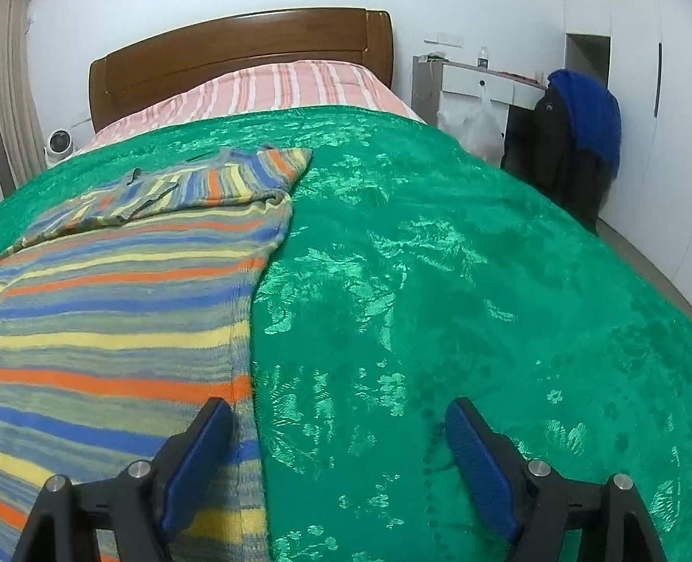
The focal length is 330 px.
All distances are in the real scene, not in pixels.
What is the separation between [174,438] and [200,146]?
60.0cm

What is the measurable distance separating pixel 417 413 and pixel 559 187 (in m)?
1.875

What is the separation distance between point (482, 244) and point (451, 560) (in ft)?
0.625

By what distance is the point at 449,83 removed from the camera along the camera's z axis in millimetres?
1280

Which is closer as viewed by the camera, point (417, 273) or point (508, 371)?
point (508, 371)

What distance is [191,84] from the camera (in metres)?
1.436

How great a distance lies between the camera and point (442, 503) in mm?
79

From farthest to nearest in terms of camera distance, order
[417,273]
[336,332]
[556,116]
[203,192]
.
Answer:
[556,116], [203,192], [417,273], [336,332]

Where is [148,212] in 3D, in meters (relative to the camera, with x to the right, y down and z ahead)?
(-0.180, -0.067, 0.254)

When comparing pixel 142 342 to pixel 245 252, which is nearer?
pixel 142 342

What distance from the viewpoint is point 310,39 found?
141.4 centimetres

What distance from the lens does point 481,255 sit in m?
0.197

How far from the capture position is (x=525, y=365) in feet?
0.408

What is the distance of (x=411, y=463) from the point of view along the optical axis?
0.091 metres

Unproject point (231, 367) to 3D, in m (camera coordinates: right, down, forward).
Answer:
(-0.044, 0.033, 0.115)

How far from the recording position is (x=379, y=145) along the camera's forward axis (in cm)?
42.8

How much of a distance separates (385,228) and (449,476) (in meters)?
0.169

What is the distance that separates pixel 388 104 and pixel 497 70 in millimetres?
915

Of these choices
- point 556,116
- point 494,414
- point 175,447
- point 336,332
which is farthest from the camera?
point 556,116

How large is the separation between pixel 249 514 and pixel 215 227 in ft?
0.627

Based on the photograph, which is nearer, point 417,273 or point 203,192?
point 417,273

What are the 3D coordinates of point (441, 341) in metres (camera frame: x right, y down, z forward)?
(0.042, 0.026, 0.135)

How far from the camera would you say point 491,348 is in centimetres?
13.4
